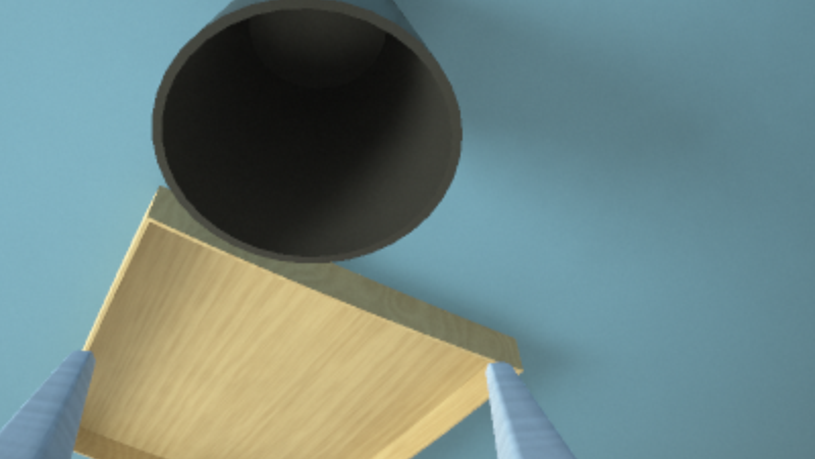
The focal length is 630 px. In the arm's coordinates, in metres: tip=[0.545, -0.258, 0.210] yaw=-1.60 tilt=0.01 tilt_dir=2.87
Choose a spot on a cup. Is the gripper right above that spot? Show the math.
Cup: at (308, 117)
Spot straight below the gripper: (317, 36)
Offset right in the image ≈ -0.003 m
Offset up in the image ≈ -0.027 m
Image right, in the arm's axes = (cos(yaw), sin(yaw)) = (cos(-1.60), sin(-1.60)) = (-0.029, -1.000)
Image up, in the arm's axes = (-sin(yaw), cos(yaw)) = (1.000, -0.029)
Move = offset right × image right + offset up × image up = -0.003 × (-0.029, -1.000) + (-0.027) × (1.000, -0.029) = (-0.027, 0.004) m
New position = tip + move = (0.545, -0.258) + (-0.027, 0.004) = (0.518, -0.254) m
Distance to move = √((-0.027)² + 0.004²) = 0.027 m
Lined up (within 0.02 m)? 0.027 ≥ 0.02, so no
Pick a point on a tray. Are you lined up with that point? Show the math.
Tray: at (269, 372)
Spot straight below the gripper: (317, 36)
Offset right in the image ≈ -0.033 m
Offset up in the image ≈ -0.223 m
Image right, in the arm's axes = (cos(yaw), sin(yaw)) = (cos(-1.60), sin(-1.60)) = (-0.029, -1.000)
Image up, in the arm's axes = (-sin(yaw), cos(yaw)) = (1.000, -0.029)
Move = offset right × image right + offset up × image up = -0.033 × (-0.029, -1.000) + (-0.223) × (1.000, -0.029) = (-0.222, 0.039) m
New position = tip + move = (0.545, -0.258) + (-0.222, 0.039) = (0.323, -0.219) m
Distance to move = √((-0.222)² + 0.039²) = 0.225 m
Lined up (within 0.02 m)? 0.225 ≥ 0.02, so no
